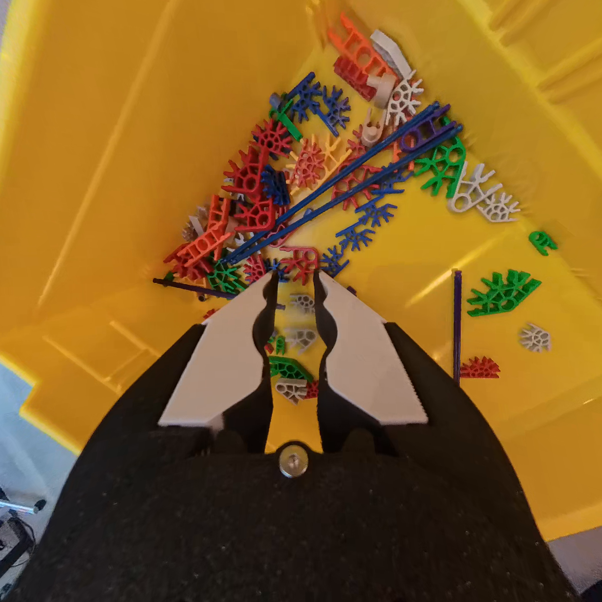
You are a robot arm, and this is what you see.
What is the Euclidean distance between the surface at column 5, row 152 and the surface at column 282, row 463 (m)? approx. 0.100 metres
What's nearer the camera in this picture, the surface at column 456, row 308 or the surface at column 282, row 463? the surface at column 282, row 463
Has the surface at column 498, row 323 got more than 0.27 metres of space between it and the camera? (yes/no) no
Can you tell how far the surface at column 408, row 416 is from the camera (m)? approx. 0.065 metres
